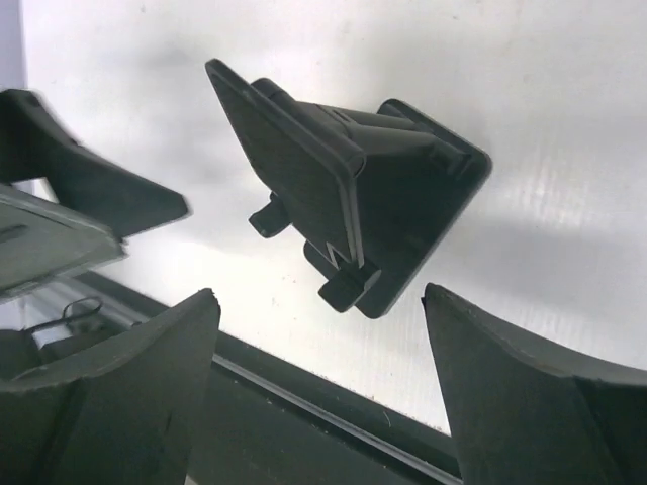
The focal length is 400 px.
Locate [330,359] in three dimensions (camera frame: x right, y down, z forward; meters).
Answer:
(0.004, 0.076, 0.271)

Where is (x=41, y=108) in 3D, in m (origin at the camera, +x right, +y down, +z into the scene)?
(-0.166, -0.082, 0.229)

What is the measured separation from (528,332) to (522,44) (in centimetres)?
15.0

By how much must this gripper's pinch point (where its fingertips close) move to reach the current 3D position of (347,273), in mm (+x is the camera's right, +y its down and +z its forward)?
(12, -6, 33)

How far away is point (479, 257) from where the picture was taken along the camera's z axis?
0.204 metres

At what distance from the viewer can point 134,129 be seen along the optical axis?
0.386 meters

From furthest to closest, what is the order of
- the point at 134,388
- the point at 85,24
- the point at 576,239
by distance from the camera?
the point at 85,24 > the point at 576,239 > the point at 134,388

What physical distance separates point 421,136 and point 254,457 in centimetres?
28.8

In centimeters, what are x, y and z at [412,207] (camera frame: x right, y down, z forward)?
(4.8, -2.2, 21.5)

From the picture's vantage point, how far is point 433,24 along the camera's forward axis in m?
0.204

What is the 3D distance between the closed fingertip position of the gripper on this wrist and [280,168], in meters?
0.049

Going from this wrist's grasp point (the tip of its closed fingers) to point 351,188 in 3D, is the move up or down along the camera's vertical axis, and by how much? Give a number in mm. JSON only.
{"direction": "up", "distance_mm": 34}

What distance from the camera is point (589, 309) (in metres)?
0.178

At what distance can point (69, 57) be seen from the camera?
452 millimetres

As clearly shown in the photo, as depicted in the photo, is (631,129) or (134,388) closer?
(134,388)

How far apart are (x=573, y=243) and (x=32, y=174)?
288mm

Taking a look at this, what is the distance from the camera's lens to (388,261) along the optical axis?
229 millimetres

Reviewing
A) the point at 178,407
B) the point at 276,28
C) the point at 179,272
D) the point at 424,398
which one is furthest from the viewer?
the point at 179,272

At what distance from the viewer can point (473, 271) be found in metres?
0.207

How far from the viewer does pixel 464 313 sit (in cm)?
11.0

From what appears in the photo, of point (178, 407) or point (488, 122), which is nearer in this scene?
point (178, 407)

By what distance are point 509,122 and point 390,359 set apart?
0.485ft

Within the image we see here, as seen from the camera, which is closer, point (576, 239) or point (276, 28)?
point (576, 239)

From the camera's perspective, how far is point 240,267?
31.5cm

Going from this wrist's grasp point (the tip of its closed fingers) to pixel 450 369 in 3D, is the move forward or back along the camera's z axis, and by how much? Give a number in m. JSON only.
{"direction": "back", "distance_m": 0.029}

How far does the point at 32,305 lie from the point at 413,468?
63.4cm

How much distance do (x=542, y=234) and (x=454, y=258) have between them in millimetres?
44
